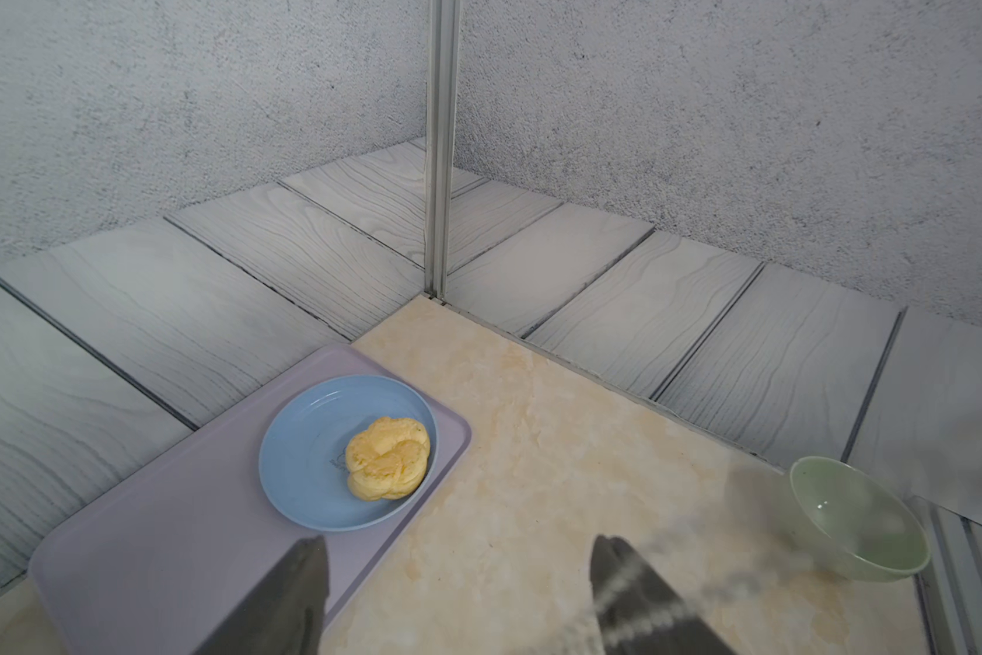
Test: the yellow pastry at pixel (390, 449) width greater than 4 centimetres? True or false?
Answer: true
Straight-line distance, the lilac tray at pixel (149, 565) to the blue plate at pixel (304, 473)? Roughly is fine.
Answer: 15 centimetres
